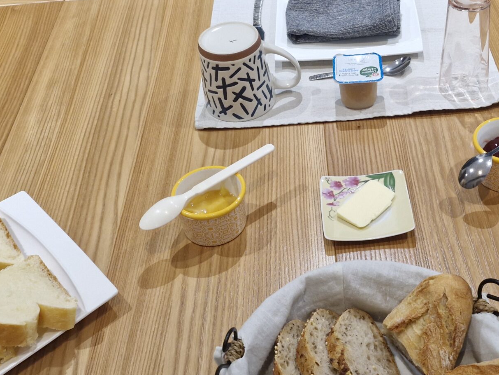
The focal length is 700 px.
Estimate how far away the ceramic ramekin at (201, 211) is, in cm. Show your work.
Edge pixels: (209, 165), (209, 246)
Real span parallel to the image plane ≈ 8.7 cm
Span in the image = 246 - 165 = 81 px
Distance = focal length * real span / span in the image = 700 * 8.7 / 81 = 75.2 cm
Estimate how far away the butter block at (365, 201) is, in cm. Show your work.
Edge pixels: (347, 221), (386, 186)
Real span parallel to the image plane ≈ 5.7 cm
Span in the image = sqrt((386 - 347)^2 + (221 - 186)^2) = 52 px
Distance = focal length * real span / span in the image = 700 * 5.7 / 52 = 76.7 cm
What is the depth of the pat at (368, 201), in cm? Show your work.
Edge pixels: (346, 221), (386, 186)
Real span parallel to the image plane ≈ 5.7 cm
Span in the image = sqrt((386 - 346)^2 + (221 - 186)^2) = 53 px
Distance = focal length * real span / span in the image = 700 * 5.7 / 53 = 75.3 cm
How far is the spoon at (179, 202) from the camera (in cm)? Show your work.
Edge pixels: (140, 228), (267, 144)
Real span parallel to the image plane ≈ 16.4 cm
Span in the image = sqrt((267 - 140)^2 + (228 - 144)^2) = 152 px
Distance = focal length * real span / span in the image = 700 * 16.4 / 152 = 75.5 cm
